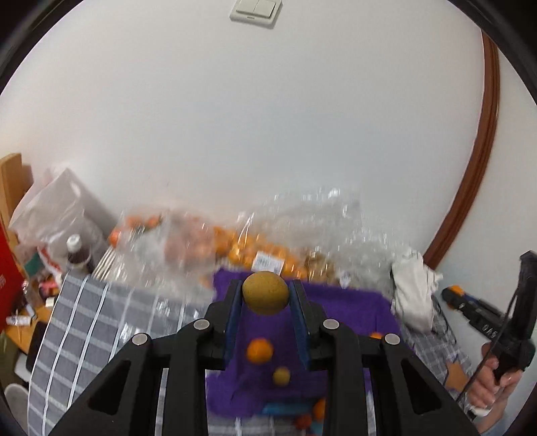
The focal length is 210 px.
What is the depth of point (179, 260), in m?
0.31
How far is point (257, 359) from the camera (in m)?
0.23
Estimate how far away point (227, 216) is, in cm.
44.4
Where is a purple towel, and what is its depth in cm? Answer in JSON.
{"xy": [239, 391], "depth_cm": 17.3}
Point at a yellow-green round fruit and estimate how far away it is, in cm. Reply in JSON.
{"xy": [265, 292], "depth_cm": 10.5}
